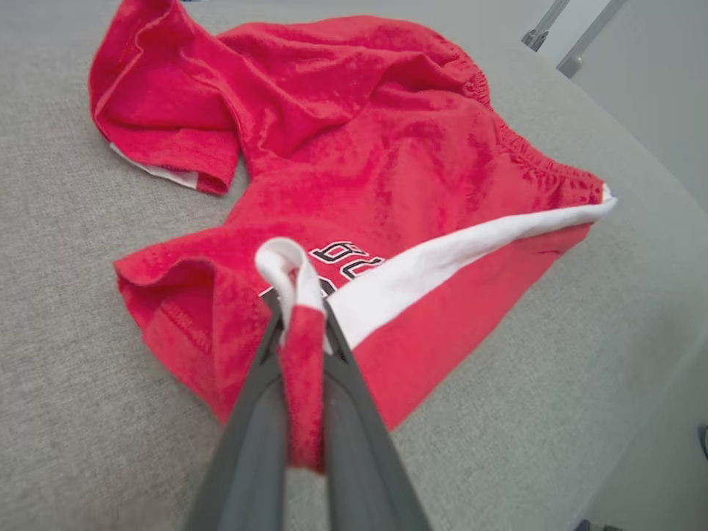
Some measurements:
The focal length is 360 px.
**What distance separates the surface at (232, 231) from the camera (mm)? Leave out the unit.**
153

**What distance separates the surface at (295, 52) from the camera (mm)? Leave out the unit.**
217

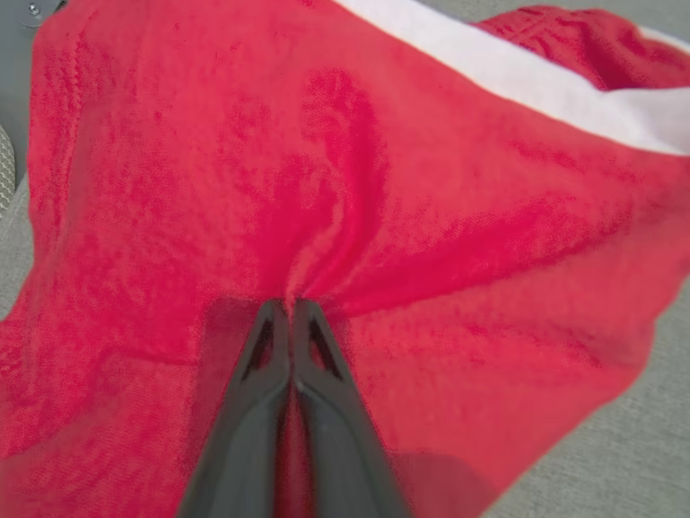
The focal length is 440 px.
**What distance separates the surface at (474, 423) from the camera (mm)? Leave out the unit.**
123

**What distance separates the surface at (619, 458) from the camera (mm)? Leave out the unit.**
170

